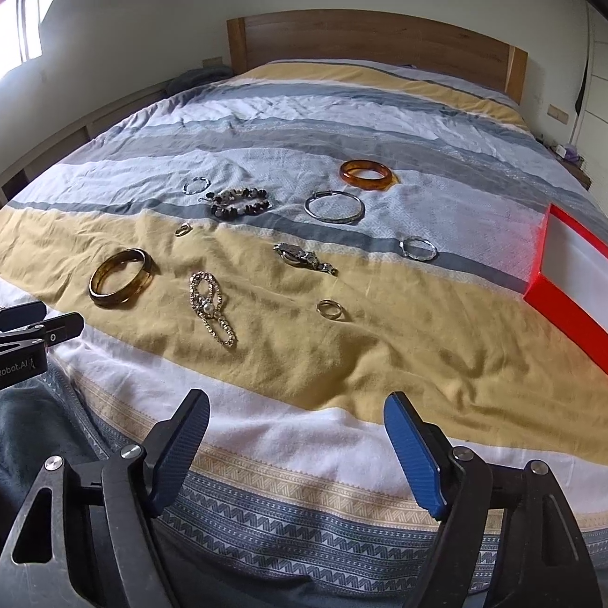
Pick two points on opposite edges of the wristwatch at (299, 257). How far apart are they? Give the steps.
Actual span ≈ 6.6 cm
Edges: (273, 247), (337, 272)
Span in the image = sqrt((337 - 273)^2 + (272 - 247)^2) = 69 px
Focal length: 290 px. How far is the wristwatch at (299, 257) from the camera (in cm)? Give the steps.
Depth = focal length * actual span / span in the image = 290 * 6.6 / 69 = 27.7 cm
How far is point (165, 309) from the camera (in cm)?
22.6
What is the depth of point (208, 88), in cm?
105.9
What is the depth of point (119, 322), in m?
0.22
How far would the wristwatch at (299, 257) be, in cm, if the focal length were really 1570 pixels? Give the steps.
Depth = focal length * actual span / span in the image = 1570 * 6.6 / 69 = 150.2 cm
